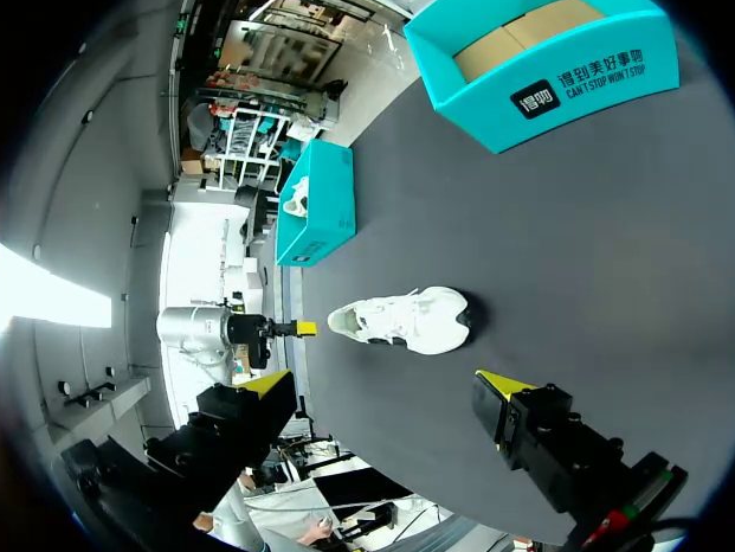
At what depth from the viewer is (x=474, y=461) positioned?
305mm

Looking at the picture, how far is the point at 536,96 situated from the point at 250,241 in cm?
414.6

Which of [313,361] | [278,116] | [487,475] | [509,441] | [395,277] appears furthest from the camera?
[278,116]

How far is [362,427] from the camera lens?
0.603 m

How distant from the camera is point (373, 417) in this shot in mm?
563

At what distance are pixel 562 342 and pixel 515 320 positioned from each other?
0.076 m

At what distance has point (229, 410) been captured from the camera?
0.205ft

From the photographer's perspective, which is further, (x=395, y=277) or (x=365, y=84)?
(x=365, y=84)

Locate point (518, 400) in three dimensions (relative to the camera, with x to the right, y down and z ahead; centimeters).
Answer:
(4.8, 4.0, 6.2)

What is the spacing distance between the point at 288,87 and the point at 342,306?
362.2 centimetres

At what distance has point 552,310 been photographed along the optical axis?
243 mm

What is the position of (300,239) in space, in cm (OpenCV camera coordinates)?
(-18.5, -9.9, 65.8)

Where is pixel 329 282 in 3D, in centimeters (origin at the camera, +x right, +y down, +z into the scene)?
(-12.2, 2.1, 79.5)

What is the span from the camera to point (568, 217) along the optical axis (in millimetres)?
225

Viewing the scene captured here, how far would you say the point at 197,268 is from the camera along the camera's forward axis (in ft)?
12.987

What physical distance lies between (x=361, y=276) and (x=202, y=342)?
0.414 m

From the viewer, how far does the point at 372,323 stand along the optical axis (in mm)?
417

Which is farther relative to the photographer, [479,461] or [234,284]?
[234,284]

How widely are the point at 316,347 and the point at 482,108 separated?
0.872 meters

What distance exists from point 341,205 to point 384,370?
434mm

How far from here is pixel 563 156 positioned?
220 mm

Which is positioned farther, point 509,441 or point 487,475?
point 487,475

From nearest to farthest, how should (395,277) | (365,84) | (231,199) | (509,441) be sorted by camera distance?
(509,441)
(395,277)
(365,84)
(231,199)
